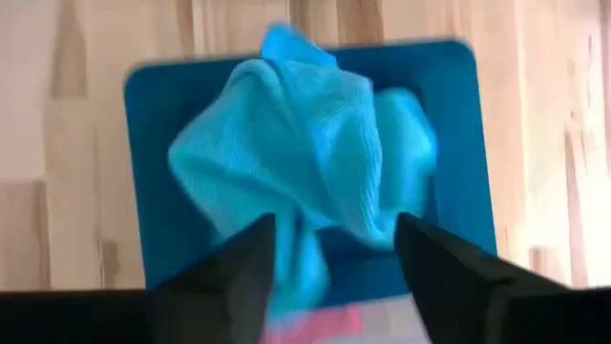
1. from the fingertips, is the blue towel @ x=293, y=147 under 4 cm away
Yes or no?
No.
